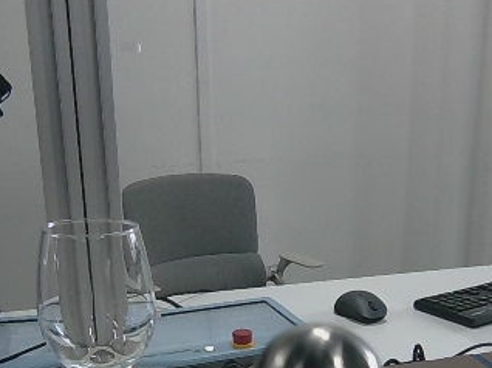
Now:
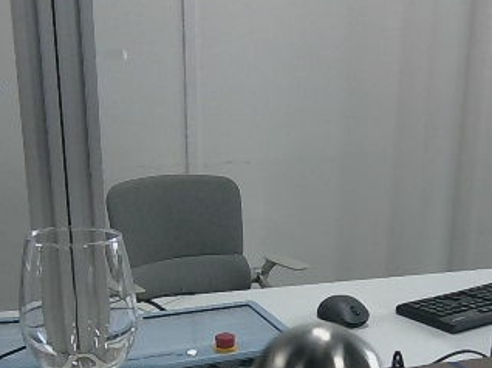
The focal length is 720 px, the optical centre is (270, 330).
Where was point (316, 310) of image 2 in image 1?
[333, 305]
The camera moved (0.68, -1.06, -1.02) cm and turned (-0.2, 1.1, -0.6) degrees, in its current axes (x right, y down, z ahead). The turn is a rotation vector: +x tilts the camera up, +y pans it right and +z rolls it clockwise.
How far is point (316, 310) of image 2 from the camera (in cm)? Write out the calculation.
Same point in image 1: (333, 305)
Lens distortion: small
Corrected for the turn = (333, 305) rotated by (0.2, -1.1, 0.6) degrees = (319, 303)
Parallax in y = 303 − 310 = -7 px, too small to triangulate
Depth ≈ 118.5 cm
